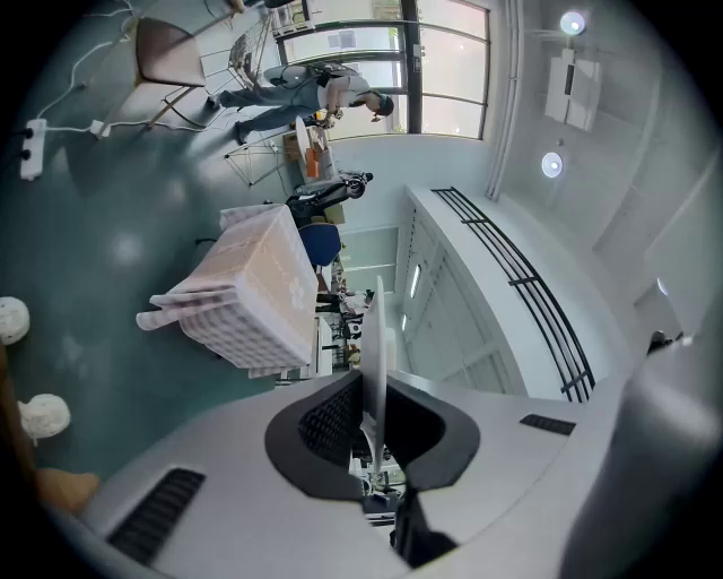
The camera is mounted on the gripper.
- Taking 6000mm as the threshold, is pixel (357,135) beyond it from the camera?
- No.
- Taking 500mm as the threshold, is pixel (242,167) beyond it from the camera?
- Yes.
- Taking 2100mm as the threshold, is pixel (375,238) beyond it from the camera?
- Yes.
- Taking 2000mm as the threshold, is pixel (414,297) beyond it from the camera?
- Yes.
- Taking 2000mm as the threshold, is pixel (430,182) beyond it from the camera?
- Yes.
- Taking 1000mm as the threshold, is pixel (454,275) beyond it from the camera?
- Yes.
